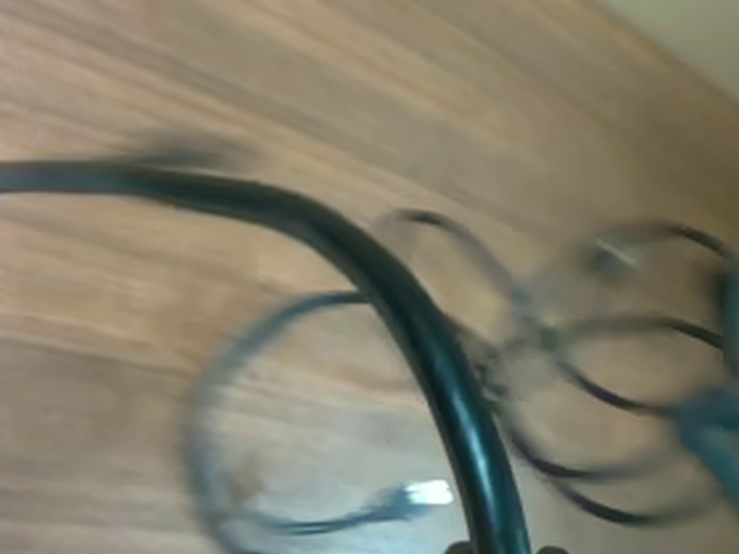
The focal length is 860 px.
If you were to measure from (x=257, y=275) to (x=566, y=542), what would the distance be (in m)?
0.286

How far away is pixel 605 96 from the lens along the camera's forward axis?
2.303 feet

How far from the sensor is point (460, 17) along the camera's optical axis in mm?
621

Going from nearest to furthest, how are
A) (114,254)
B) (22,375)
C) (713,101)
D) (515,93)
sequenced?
1. (22,375)
2. (114,254)
3. (515,93)
4. (713,101)

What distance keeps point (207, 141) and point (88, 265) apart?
9.6 cm

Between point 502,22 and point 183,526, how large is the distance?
0.424 metres

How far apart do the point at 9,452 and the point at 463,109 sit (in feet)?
1.173

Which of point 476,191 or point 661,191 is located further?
point 661,191

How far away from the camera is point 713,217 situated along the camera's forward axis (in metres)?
0.765

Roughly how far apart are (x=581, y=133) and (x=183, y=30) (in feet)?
1.076

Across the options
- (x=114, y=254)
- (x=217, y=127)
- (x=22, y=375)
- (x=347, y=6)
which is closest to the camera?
(x=22, y=375)

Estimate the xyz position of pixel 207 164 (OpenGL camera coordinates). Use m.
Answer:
(-0.084, 0.060, -0.484)

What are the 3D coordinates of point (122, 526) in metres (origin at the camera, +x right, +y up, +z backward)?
(-0.112, -0.117, -0.422)

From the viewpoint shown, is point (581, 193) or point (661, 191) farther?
point (661, 191)

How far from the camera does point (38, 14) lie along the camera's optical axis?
1.478 ft

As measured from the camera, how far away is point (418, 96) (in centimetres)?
58.2

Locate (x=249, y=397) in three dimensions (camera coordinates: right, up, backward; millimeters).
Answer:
(-61, -64, -471)

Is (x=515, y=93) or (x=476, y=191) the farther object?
(x=515, y=93)

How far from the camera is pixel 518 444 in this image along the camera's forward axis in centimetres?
57.2

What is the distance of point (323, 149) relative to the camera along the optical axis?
1.738 ft

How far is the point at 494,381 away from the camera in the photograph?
0.571 m

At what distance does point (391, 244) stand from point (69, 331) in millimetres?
198

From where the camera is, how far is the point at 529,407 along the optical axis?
1.914 feet
